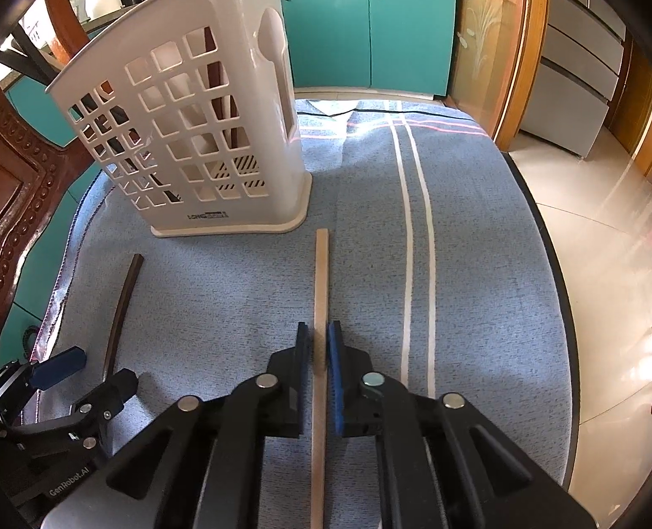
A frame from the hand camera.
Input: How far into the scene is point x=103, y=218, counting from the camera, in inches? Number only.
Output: 7.2
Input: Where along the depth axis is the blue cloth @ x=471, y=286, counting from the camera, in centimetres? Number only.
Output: 12.6
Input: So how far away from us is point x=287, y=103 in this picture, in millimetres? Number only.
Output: 125
